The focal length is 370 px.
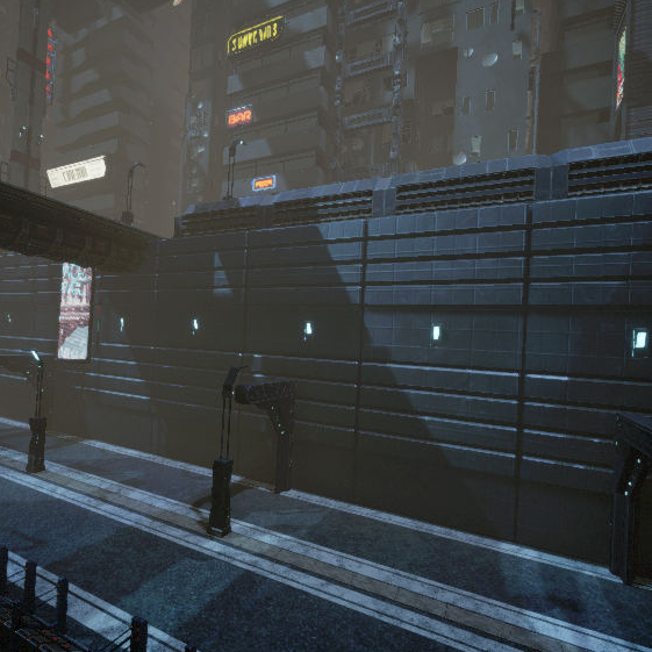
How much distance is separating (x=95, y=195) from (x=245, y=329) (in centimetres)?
3759

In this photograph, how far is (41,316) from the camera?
25.3 meters

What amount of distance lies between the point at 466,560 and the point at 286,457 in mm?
7878

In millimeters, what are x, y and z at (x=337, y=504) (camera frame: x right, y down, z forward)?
(476, 7410, 15108)

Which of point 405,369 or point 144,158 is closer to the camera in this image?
point 405,369

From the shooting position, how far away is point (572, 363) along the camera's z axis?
1262 cm

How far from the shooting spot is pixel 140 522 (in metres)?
12.7

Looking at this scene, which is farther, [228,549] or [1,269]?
[1,269]

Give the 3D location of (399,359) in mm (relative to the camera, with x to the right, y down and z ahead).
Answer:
(2937, 1378, 14986)

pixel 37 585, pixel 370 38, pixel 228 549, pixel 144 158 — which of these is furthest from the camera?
pixel 144 158

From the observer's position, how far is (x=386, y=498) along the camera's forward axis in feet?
48.6

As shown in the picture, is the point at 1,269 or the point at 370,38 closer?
the point at 1,269

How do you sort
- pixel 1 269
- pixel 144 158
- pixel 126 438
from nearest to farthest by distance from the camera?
pixel 126 438, pixel 1 269, pixel 144 158

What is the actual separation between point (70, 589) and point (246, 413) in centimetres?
931

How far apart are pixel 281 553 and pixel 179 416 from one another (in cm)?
1047

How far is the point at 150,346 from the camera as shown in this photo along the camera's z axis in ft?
67.5

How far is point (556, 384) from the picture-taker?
495 inches

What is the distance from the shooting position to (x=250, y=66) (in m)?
31.5

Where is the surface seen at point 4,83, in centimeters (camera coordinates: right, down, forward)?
(-4734, -3561, 5491)

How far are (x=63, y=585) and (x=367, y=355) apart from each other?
1163cm

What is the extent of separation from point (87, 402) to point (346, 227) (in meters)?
19.3

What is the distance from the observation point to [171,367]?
19720mm

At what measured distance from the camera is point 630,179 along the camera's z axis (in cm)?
1259
